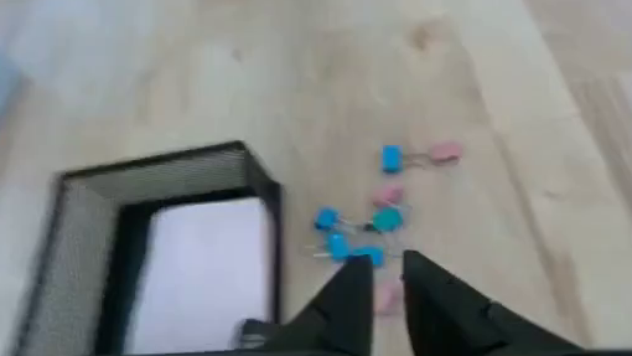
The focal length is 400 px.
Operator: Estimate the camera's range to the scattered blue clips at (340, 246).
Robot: 21.1 cm.
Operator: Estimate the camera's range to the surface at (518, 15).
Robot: 25.2 cm.
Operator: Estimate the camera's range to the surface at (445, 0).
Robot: 27.3 cm.
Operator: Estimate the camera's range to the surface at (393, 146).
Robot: 22.9 cm.
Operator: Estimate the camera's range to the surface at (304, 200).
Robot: 23.3 cm.
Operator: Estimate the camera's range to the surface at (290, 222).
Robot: 22.9 cm.
